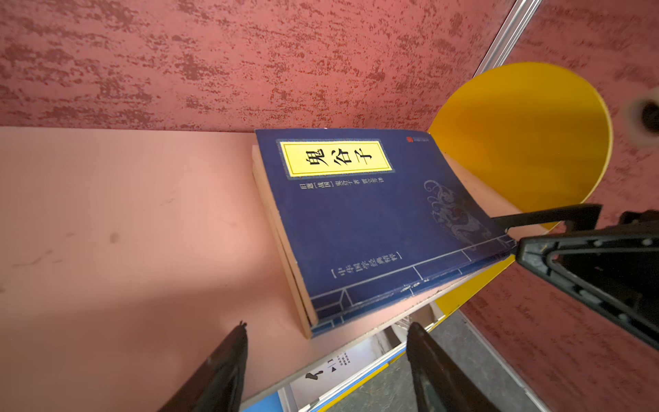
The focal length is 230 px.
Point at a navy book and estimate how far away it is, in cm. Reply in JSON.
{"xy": [381, 225], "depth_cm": 15.2}
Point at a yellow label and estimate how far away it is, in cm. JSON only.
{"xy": [348, 156], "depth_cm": 18.3}
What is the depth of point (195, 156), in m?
0.18
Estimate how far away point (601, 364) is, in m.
0.50
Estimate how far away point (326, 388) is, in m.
0.27
